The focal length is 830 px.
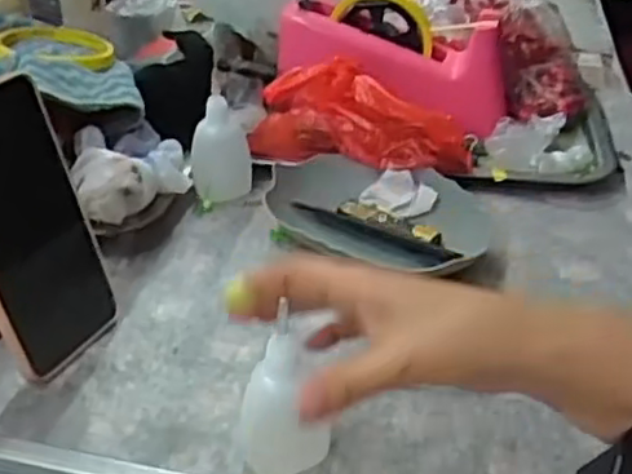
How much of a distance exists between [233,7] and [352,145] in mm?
188

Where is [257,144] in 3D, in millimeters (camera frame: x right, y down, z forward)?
(-46, -74, 657)

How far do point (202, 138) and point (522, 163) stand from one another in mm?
241

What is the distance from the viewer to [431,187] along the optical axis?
59.9 centimetres

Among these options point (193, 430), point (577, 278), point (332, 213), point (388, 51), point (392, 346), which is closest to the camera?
point (392, 346)

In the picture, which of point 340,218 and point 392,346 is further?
point 340,218

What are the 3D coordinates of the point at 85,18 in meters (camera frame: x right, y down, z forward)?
(-0.210, -0.200, 0.753)

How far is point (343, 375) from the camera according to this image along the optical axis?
35.2 cm

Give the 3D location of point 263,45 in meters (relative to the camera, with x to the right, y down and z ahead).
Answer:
(-0.048, -0.174, 0.748)

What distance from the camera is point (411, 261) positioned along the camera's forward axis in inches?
21.61

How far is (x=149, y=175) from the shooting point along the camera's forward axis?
57.9cm

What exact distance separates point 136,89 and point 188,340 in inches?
8.17

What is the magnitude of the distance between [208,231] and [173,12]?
0.265 meters

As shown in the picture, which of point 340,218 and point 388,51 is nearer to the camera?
point 340,218

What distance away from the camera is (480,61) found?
26.03 inches

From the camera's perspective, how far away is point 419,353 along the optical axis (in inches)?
14.03

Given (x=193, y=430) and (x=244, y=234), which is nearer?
(x=193, y=430)

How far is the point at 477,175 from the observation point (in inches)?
24.91

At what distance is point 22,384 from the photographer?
0.468 meters

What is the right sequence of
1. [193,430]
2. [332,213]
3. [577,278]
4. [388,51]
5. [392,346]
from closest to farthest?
[392,346], [193,430], [577,278], [332,213], [388,51]

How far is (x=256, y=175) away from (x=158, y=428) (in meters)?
0.257

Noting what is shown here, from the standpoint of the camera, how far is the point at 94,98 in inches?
23.52

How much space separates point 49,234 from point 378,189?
0.241 metres
